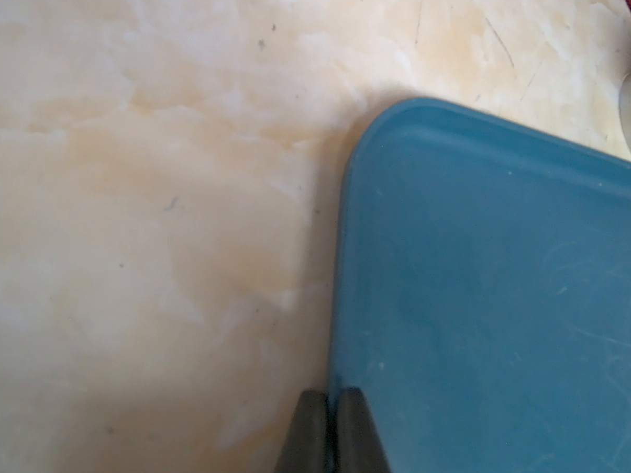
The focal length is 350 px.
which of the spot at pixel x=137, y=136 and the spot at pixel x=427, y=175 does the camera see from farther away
The spot at pixel x=427, y=175 is the farther one.

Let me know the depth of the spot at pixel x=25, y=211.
It's 0.08 metres away.

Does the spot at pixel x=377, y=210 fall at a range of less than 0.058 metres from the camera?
no

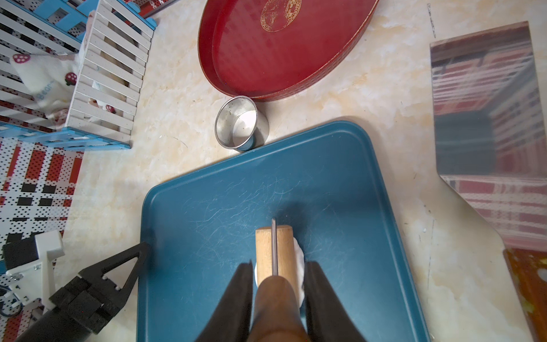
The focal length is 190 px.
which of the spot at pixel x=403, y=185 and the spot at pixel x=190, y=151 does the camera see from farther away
The spot at pixel x=190, y=151 is the farther one.

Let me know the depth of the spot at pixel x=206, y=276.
It's 0.27 metres away.

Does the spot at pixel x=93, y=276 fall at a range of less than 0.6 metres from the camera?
yes

